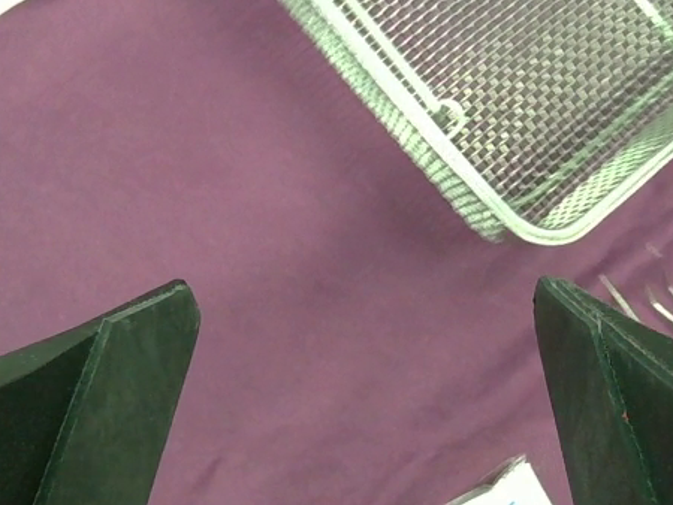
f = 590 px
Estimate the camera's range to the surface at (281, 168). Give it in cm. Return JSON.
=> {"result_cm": 30.0}
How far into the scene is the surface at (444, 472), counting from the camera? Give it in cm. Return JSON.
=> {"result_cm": 29.3}
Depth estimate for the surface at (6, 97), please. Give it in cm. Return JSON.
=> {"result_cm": 29.8}
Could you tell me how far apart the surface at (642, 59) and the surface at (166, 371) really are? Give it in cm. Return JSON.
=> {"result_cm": 30.2}
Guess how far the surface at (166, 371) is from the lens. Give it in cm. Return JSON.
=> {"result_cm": 13.3}
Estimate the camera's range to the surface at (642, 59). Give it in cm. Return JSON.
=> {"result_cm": 30.7}
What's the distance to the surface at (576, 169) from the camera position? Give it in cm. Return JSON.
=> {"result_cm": 30.3}
